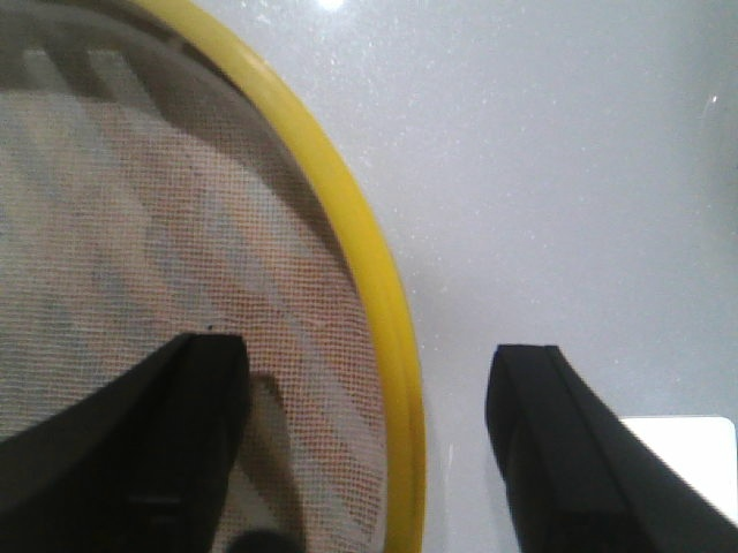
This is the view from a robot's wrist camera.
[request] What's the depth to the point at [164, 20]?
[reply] 12.0 centimetres
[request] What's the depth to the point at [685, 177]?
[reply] 16.4 centimetres
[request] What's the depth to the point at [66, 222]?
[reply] 14.9 centimetres
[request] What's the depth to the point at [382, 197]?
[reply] 16.9 centimetres
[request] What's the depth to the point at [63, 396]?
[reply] 15.1 centimetres
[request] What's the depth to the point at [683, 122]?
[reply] 16.5 centimetres
